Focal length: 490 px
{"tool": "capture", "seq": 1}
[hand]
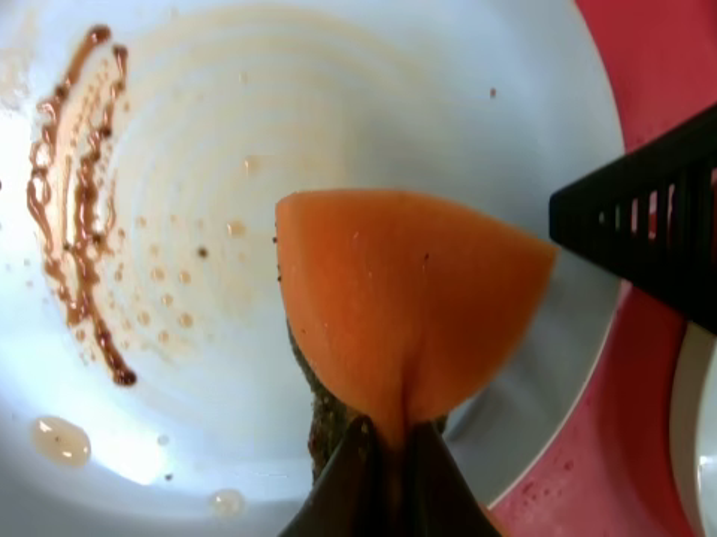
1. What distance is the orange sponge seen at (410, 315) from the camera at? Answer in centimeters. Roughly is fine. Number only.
9
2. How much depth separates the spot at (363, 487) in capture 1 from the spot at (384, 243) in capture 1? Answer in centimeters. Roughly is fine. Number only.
2
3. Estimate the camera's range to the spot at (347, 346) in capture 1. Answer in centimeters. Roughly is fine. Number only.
9
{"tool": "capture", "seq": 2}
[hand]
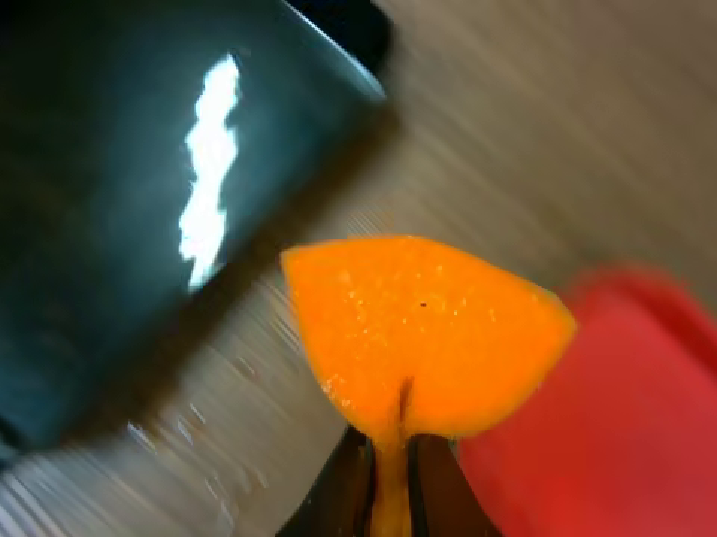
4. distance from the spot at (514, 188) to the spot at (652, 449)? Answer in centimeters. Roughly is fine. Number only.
15
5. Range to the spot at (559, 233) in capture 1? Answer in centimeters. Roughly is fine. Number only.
14
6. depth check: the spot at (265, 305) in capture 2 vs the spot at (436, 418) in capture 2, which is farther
spot at (265, 305) in capture 2
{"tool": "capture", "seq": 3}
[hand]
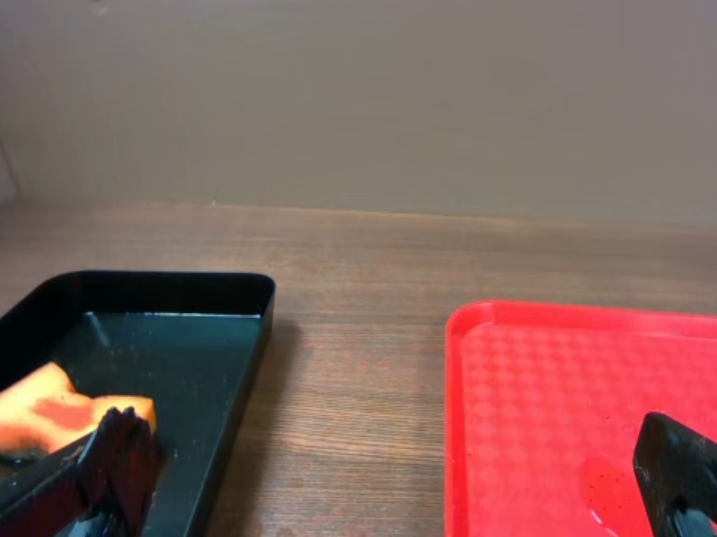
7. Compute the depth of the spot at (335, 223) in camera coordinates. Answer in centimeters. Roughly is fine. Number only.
59
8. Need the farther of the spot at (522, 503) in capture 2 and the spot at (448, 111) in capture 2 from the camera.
spot at (448, 111) in capture 2
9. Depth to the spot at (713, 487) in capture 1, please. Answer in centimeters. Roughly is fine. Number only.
17
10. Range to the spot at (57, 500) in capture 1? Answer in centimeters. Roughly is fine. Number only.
13
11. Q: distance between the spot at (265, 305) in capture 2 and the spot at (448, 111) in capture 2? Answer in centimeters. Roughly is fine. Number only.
15
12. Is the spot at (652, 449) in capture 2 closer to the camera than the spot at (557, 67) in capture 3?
yes
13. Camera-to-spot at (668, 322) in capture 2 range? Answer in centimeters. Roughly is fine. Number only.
25
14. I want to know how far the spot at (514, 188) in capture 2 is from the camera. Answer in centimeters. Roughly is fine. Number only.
26
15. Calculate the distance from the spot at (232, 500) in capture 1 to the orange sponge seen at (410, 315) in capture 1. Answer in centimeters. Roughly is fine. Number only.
9
